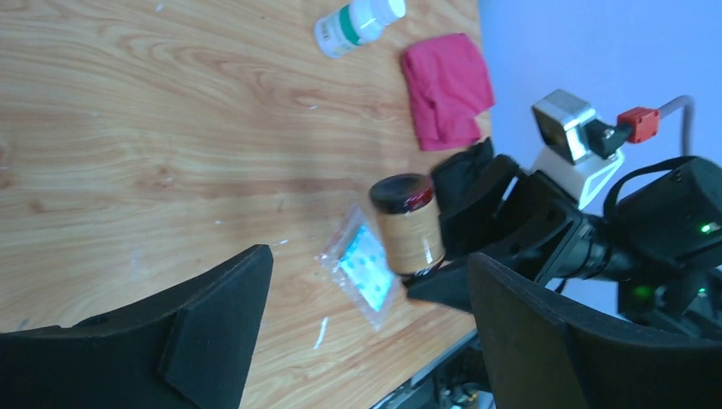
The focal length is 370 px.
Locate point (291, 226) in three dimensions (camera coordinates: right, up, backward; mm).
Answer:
(-69, -22, -371)

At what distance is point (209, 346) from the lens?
3.73 inches

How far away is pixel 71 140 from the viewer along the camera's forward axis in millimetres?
242

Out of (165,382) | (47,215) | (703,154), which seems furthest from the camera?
(703,154)

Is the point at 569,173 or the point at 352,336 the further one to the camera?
the point at 352,336

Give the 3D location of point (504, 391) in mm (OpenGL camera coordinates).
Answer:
(41, -54, -104)

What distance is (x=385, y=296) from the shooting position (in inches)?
18.43

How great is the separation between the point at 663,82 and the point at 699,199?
58.3cm

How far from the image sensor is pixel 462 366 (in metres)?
0.585

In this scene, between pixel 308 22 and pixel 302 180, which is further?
pixel 308 22

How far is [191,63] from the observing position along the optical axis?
308 mm

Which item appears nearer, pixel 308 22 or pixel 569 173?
pixel 569 173

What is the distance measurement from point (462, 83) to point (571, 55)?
301mm

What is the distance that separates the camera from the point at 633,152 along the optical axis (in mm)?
696

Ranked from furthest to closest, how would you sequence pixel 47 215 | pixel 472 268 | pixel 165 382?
pixel 47 215, pixel 472 268, pixel 165 382

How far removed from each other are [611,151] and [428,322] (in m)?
0.376

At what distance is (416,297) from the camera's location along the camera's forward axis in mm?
266

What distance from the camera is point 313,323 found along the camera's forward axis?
0.380m

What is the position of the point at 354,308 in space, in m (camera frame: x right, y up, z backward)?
(-0.007, -0.120, -0.428)

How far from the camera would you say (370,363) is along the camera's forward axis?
0.440m

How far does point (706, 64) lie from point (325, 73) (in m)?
0.670

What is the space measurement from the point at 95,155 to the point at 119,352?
24.2 cm

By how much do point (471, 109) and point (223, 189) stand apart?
1.595 ft
